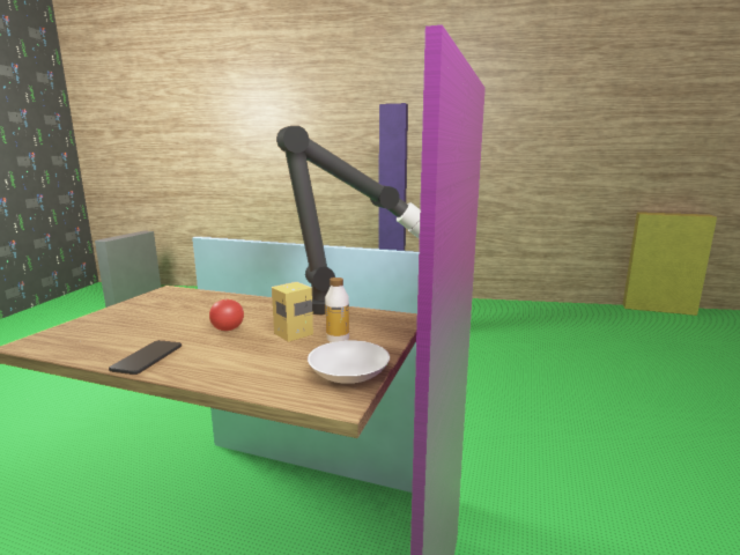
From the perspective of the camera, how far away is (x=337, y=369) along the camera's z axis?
0.880m

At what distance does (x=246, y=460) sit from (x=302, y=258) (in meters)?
0.826

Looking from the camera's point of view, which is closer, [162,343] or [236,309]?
[162,343]

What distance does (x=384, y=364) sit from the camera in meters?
0.828

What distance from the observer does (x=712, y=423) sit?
6.308 feet

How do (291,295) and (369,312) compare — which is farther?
(369,312)

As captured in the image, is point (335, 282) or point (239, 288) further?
point (239, 288)

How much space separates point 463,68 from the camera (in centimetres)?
69.3

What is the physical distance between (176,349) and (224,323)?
120mm

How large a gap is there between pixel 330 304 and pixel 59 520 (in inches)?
47.53

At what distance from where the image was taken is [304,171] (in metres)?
1.092

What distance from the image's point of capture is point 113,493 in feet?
5.029

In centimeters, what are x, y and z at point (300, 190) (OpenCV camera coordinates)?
(-17.0, -21.3, 110.0)

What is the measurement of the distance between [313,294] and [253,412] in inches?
18.10

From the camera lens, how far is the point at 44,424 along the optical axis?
6.296 ft

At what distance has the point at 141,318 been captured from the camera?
3.817ft

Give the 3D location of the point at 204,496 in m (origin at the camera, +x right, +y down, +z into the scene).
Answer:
(-0.557, 0.735, 1.517)
